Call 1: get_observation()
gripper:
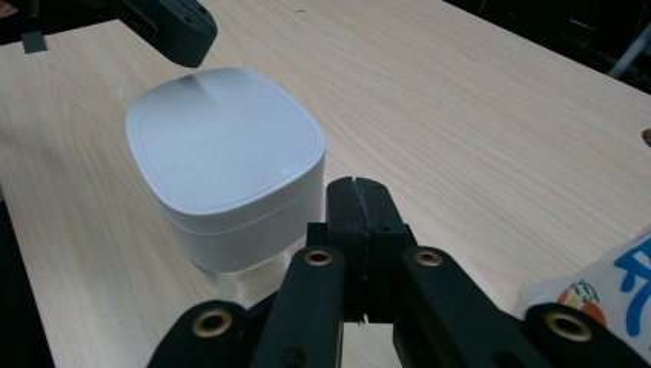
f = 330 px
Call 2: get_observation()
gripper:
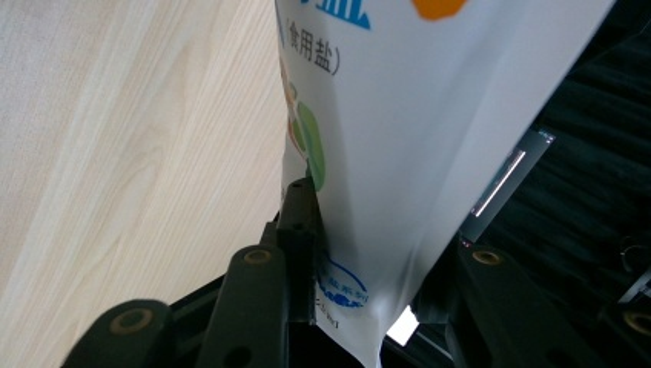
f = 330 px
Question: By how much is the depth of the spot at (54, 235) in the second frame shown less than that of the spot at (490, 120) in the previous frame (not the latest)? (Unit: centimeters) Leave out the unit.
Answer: 14

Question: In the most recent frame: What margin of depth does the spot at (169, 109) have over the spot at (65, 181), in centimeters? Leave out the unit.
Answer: 4

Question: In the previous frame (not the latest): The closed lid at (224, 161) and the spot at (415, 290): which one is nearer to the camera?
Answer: spot at (415, 290)

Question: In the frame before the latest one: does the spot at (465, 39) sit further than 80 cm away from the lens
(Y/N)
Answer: N

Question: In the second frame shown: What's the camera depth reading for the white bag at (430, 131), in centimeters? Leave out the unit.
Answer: 6

